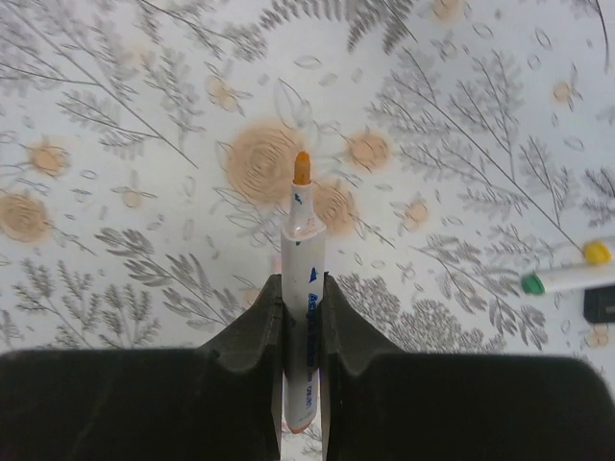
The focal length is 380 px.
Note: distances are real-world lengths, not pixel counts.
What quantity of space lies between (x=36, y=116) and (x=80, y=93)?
0.027 m

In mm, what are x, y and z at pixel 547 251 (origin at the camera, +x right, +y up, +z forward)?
(141, -10, 220)

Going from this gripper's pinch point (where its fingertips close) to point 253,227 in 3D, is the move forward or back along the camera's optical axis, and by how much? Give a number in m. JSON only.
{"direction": "forward", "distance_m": 0.064}

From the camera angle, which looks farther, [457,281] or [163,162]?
[457,281]

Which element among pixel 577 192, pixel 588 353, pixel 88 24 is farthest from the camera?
pixel 588 353

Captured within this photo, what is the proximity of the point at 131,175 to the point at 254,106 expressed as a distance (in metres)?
0.077

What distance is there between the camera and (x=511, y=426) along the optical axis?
3.1 centimetres

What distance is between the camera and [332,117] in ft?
0.654

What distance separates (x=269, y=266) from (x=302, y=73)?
10.6 centimetres

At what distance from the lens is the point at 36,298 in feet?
0.728

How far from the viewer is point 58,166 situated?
8.00 inches

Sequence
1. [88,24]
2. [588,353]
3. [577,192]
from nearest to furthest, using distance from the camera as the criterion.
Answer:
[88,24] < [577,192] < [588,353]

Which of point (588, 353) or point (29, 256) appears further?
point (588, 353)

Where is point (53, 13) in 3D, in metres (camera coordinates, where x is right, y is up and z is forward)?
(-0.126, 0.109, 0.185)

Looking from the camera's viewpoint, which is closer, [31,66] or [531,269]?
[31,66]

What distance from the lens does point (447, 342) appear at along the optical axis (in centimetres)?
23.4

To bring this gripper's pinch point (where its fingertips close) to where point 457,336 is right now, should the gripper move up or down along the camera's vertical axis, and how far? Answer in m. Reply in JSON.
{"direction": "down", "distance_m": 0.044}

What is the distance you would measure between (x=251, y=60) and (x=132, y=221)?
0.358 ft

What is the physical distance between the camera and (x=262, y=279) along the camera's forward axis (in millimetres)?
221

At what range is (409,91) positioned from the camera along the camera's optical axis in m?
0.197

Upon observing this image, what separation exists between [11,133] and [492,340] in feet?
0.985

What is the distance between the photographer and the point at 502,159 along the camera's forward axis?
206 millimetres

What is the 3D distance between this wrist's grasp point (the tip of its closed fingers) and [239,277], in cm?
8.1

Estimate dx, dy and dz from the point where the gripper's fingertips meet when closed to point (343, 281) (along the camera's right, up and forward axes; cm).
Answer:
(2.2, -0.9, 7.3)

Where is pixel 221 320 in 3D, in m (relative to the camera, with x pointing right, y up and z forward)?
(-0.052, -0.052, 0.228)

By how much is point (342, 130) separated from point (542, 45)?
0.363ft

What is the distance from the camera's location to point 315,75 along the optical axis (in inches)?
7.63
